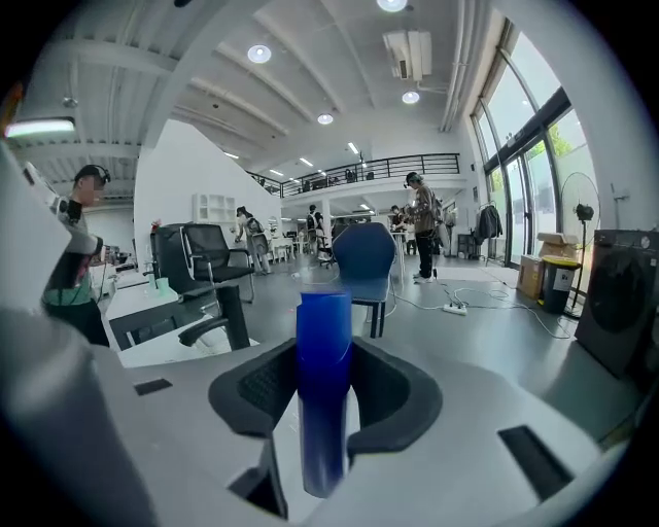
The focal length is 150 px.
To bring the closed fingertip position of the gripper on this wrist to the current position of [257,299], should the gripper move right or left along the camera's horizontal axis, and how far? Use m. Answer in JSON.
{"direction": "left", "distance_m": 0.910}

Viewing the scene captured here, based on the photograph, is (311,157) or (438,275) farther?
(311,157)

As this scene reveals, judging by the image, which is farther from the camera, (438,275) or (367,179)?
(367,179)

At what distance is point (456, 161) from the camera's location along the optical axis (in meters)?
3.449

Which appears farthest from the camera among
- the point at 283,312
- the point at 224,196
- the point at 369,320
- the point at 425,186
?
the point at 224,196

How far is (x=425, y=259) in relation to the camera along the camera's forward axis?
2057mm

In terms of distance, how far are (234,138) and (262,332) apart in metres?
6.765

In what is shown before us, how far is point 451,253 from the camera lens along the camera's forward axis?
3929 mm

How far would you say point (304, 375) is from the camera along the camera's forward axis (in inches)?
3.16

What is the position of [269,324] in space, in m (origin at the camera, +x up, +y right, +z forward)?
(-0.575, -0.532, 1.290)

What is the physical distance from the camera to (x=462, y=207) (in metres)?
3.618

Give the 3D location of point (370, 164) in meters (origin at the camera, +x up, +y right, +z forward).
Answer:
(3.392, 1.461, 4.819)

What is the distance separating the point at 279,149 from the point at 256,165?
117.8 centimetres

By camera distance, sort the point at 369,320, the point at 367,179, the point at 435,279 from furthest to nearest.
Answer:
the point at 367,179 → the point at 435,279 → the point at 369,320

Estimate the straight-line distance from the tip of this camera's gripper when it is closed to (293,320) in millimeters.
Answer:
1375

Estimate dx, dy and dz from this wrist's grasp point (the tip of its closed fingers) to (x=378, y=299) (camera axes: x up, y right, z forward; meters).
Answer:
(-0.139, 0.259, 0.643)

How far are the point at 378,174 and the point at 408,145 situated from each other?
1.403 meters

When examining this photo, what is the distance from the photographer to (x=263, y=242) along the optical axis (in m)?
2.881

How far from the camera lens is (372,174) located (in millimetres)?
4888

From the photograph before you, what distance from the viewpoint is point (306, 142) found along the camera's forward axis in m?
5.024

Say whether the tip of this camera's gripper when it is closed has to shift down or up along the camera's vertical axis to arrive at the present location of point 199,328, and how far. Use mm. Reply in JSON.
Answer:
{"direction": "down", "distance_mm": 59}

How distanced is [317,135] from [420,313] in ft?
20.680

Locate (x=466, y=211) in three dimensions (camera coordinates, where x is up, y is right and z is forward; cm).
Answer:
(142.4, 398.1, 347.0)

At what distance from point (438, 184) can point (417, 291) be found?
4.136 meters

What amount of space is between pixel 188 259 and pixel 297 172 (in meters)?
5.777

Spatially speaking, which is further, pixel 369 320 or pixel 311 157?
pixel 311 157

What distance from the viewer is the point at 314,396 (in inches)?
3.04
